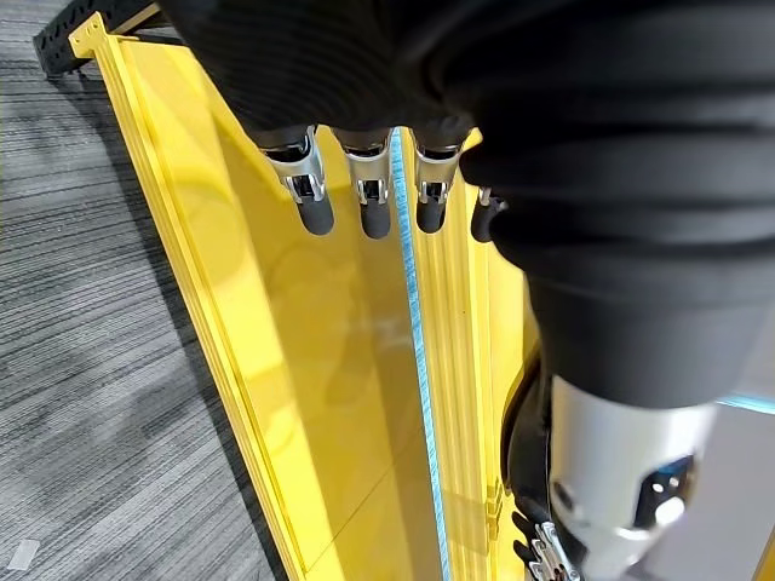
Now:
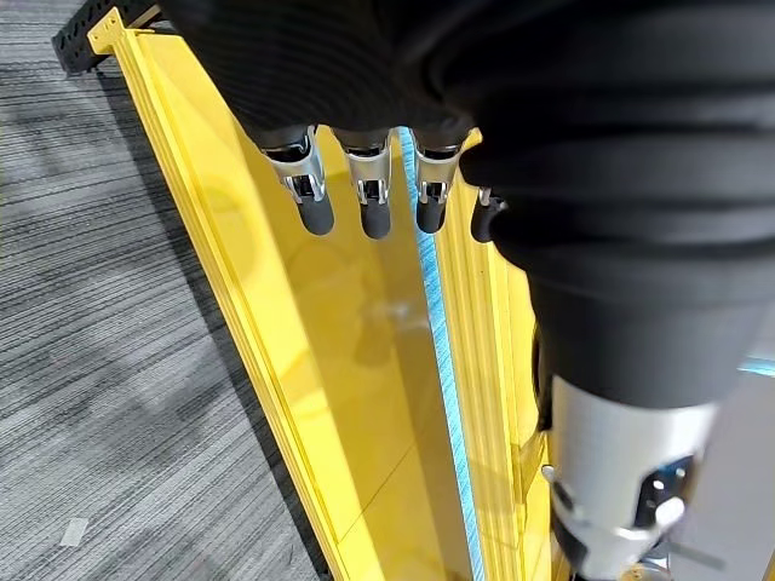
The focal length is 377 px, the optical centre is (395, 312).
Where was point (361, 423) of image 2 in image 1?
[337, 445]
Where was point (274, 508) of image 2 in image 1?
[241, 532]
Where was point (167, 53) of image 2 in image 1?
[149, 60]
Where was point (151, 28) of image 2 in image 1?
[136, 35]
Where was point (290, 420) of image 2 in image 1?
[261, 443]
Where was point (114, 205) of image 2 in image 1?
[88, 211]
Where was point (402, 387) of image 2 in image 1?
[381, 409]
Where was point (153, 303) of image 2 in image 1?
[123, 314]
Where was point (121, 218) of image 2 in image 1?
[95, 225]
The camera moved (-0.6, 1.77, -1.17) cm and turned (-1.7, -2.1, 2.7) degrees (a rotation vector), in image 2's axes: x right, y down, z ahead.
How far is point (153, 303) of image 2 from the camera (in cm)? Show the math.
Same point in image 1: (123, 314)
Lens distortion: small
Corrected for the turn = (123, 314) rotated by (1.7, 2.1, -2.7) degrees = (144, 315)
Shift in y = 315 - 303 = 12 px
Pixels from centre = 315 - 312 = 3 px
Depth = (focal length × move down - pixels from centre × move ahead) / shift = (377 × 1.77 - 3 × (-1.17)) / 12 = (667.29 - (-3.51)) / 12 = 670.8 / 12 = 55.9 cm
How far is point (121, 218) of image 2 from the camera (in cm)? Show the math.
Same point in image 1: (95, 225)
Lens distortion: small
Corrected for the turn = (95, 225) rotated by (1.7, 2.1, -2.7) degrees = (111, 229)
Shift in y = 229 - 218 = 11 px
Pixels from centre = 229 - 312 = -83 px
Depth = (focal length × move down - pixels from centre × move ahead) / shift = (377 × 1.77 - (-83) × (-1.17)) / 11 = (667.29 - 97.11) / 11 = 570.18 / 11 = 51.8 cm
